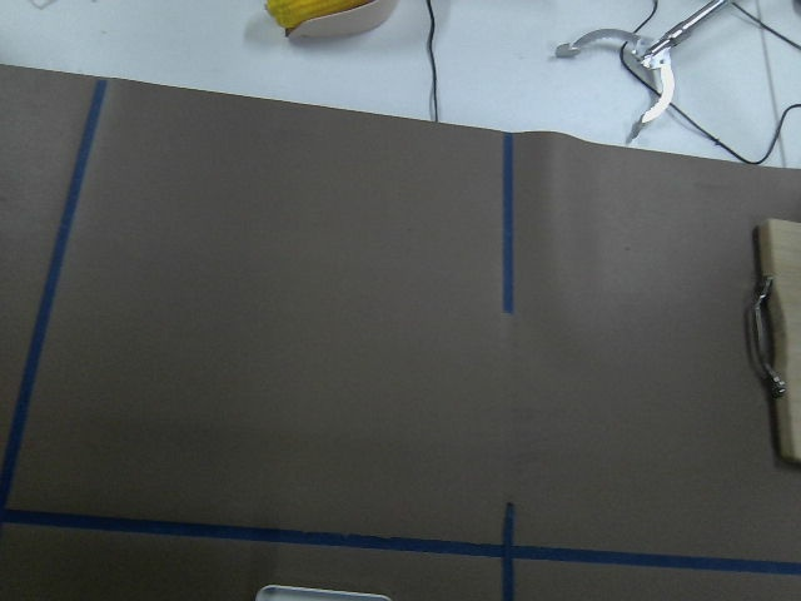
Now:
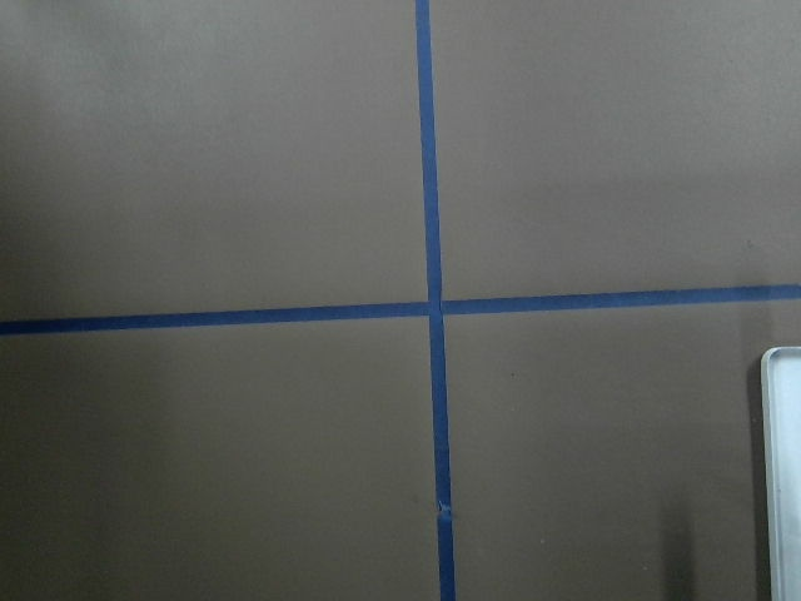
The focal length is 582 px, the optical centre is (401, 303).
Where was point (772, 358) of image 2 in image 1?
[267, 593]
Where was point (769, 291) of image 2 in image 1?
[278, 533]
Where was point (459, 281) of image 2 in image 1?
[25, 494]
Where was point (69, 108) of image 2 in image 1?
out of view
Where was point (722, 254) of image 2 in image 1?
[249, 498]
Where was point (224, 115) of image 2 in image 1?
out of view
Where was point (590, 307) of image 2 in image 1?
[131, 531]
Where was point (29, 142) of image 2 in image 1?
out of view
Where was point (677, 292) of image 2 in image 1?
[206, 526]
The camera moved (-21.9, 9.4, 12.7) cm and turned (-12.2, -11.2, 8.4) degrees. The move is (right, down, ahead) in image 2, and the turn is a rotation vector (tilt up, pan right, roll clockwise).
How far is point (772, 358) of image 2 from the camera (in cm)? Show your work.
Match in image 1: (267, 593)
Lens distortion: small
With the camera's turn undone = (267, 593) rotated by (12.2, 11.2, -8.4) degrees = (420, 454)
Shift in x = 420 - 772 = -352 px
Pixels from centre = 420 - 401 = 19 px
Depth = (focal length * move right - pixels from centre * move ahead) / shift = (582 * (-21.9) - 19 * 12.7) / (-352) = (-12745.8 - 241.3) / (-352) = -12987.1 / (-352) = 36.9 cm
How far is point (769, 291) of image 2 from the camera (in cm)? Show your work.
Match in image 1: (278, 533)
Lens distortion: small
With the camera's turn undone = (278, 533) rotated by (12.2, 11.2, -8.4) degrees = (421, 403)
Shift in x = 421 - 769 = -348 px
Pixels from centre = 421 - 401 = 20 px
Depth = (focal length * move right - pixels from centre * move ahead) / shift = (582 * (-21.9) - 20 * 12.7) / (-348) = (-12745.8 - 254) / (-348) = -12999.8 / (-348) = 37.4 cm
